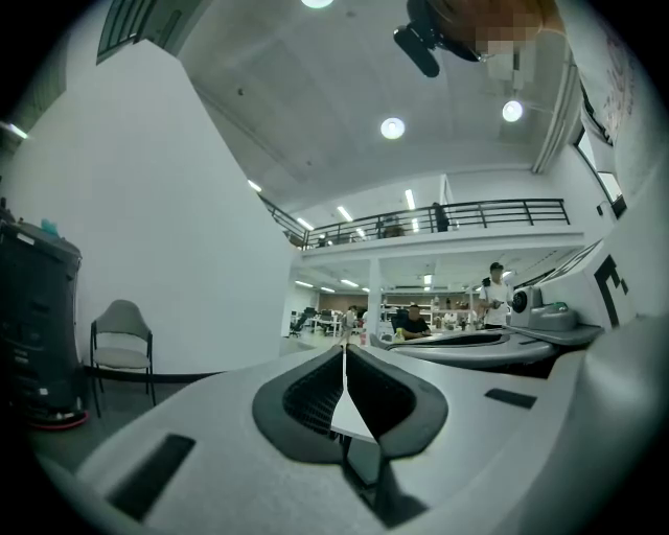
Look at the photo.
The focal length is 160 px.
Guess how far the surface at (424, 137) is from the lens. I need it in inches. 134.7 inches
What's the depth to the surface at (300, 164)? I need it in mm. 5234 millimetres
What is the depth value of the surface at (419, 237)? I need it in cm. 331.7 centimetres
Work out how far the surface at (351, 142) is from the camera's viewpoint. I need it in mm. 4176 millimetres
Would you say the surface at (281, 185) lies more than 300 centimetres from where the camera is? yes
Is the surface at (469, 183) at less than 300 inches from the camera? yes
